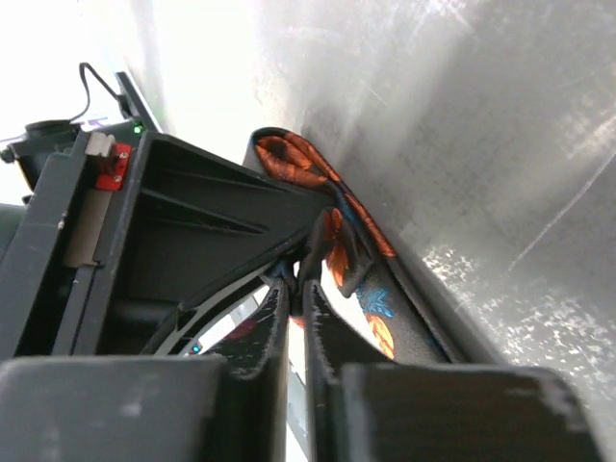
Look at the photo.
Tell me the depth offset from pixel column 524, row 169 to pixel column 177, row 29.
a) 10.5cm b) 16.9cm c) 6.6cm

b

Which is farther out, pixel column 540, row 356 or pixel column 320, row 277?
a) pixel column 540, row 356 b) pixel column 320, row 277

b

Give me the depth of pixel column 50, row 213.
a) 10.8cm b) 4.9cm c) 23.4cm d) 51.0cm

a

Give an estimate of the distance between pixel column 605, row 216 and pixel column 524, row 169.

2.0cm

